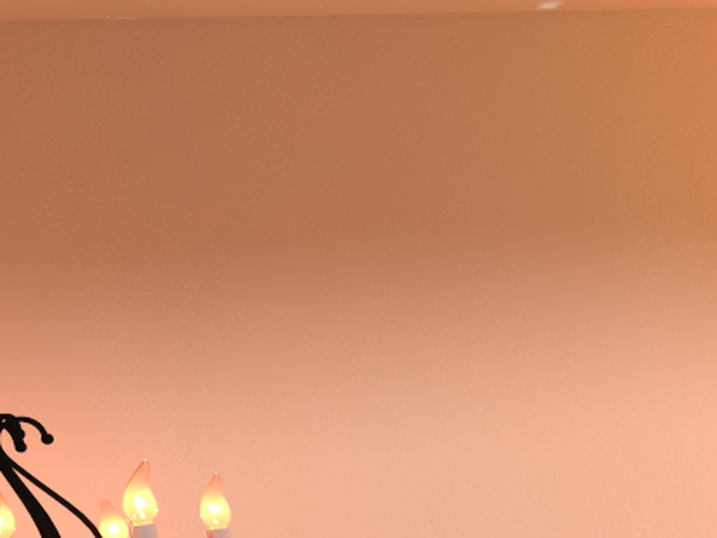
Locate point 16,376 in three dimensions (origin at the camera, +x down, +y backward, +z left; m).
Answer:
(0.15, -2.10, 0.48)

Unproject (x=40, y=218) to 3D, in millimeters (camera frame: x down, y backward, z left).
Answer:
(-74, -2180, 457)

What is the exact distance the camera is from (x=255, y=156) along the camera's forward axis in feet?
7.61

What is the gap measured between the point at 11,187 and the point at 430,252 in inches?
25.3

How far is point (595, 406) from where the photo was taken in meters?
2.38

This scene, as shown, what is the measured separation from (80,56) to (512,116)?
0.69 metres

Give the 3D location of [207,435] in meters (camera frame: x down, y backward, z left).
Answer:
(0.24, -2.17, 0.22)

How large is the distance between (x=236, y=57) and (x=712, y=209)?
0.82 meters

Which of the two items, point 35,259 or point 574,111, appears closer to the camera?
point 35,259

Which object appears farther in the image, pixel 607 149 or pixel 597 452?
pixel 607 149

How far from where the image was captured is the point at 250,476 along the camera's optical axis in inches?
85.4

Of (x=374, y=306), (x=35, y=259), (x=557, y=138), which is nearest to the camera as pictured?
(x=35, y=259)

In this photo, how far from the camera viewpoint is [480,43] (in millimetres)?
2508

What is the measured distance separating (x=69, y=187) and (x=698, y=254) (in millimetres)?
1018

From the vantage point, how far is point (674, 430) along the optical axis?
2.41 m

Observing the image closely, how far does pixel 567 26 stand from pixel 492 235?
1.32 ft

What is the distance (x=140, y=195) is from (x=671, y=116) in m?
0.91

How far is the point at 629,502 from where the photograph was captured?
2.36m

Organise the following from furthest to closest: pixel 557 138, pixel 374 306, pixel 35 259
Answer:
pixel 557 138, pixel 374 306, pixel 35 259

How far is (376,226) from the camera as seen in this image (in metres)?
2.35

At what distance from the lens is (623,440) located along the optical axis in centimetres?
238

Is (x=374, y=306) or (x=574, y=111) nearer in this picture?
(x=374, y=306)

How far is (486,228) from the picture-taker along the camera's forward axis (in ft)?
7.90
